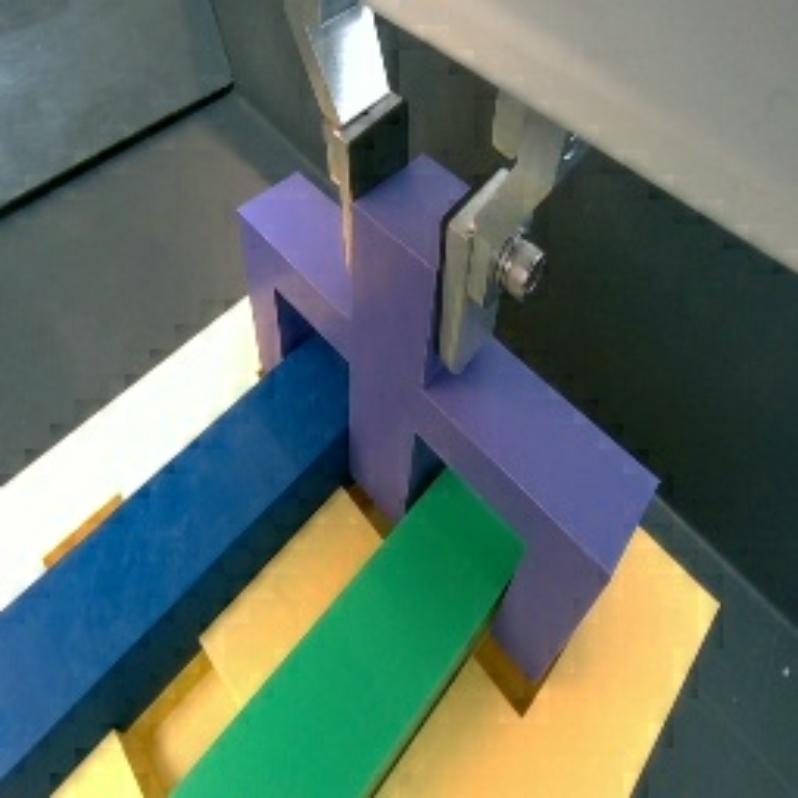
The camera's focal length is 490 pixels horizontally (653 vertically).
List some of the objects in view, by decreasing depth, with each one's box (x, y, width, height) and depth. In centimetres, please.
yellow base board: [200, 489, 180, 219], 18.5 cm
yellow base board: [377, 530, 340, 268], 16.9 cm
blue bar: [0, 337, 349, 461], 15.2 cm
green bar: [175, 471, 349, 327], 14.6 cm

